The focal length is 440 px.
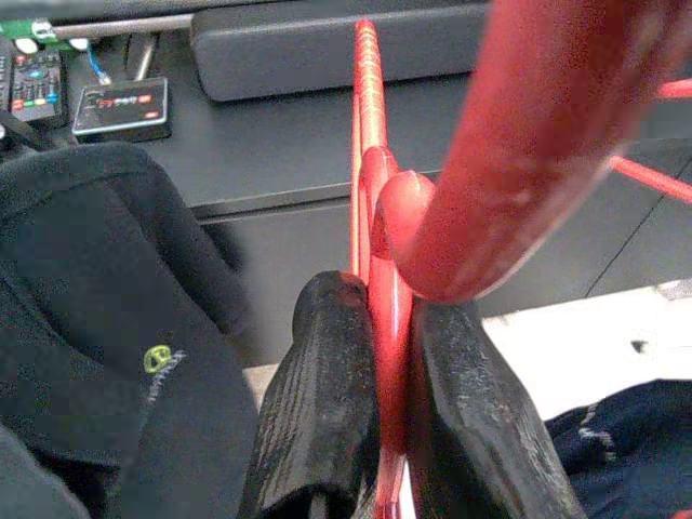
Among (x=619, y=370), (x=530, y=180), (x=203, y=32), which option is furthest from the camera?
(x=619, y=370)

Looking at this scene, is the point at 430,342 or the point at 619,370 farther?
the point at 619,370

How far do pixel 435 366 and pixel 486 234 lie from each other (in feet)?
0.07

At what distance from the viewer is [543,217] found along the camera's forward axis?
0.06 metres

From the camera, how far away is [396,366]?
2.91 inches

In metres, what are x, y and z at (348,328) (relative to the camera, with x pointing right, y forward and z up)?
(0.000, 0.069, -0.011)

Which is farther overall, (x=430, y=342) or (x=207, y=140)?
(x=207, y=140)

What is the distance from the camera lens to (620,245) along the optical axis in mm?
717

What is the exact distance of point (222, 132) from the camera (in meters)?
0.46

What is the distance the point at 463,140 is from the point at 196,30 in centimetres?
47.3

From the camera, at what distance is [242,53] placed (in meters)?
0.45

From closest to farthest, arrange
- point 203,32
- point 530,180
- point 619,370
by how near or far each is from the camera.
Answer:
point 530,180 → point 203,32 → point 619,370

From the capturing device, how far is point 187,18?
1.675 ft

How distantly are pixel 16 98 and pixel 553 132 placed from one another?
0.59m

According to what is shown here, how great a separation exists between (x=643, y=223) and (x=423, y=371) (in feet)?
2.44

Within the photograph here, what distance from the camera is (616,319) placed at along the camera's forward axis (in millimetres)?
967

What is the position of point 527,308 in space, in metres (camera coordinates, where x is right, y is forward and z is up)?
(0.316, 0.790, -0.089)

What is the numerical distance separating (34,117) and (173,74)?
153mm

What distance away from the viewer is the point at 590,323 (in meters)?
0.96

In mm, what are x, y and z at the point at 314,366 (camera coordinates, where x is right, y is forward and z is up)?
(-5, 63, -15)

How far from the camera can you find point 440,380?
0.06 metres

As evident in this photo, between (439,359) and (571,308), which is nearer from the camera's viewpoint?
(439,359)

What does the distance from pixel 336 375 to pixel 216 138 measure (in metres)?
0.43
